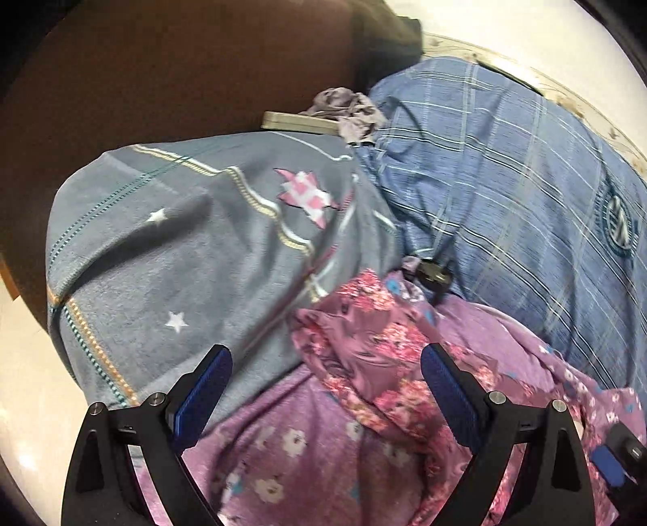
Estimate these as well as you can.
Looking at this photo, is the purple flowered cloth at pixel (283, 437) farther from the camera than the grey starred towel at pixel (161, 251)? Yes or no? Answer: no
Any idea how far the purple flowered cloth at pixel (283, 437) is from the grey starred towel at pixel (161, 251), in m? Answer: 0.160
Is the distance from the camera to point (133, 295) greater than the distance to point (263, 82)? Yes or no? Answer: no
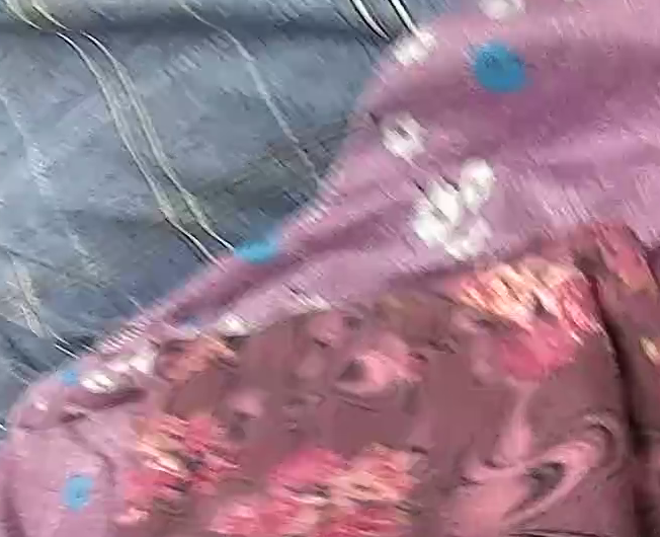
Looking at this photo, is point (514, 460) farther from the camera than point (376, 458)? Yes or no? Answer: no
Any idea how far point (376, 458) is from point (514, 460), in m? Answer: 0.048
Is the distance from the camera to point (21, 35) greater than the distance to point (622, 443)? Yes or no? Answer: yes
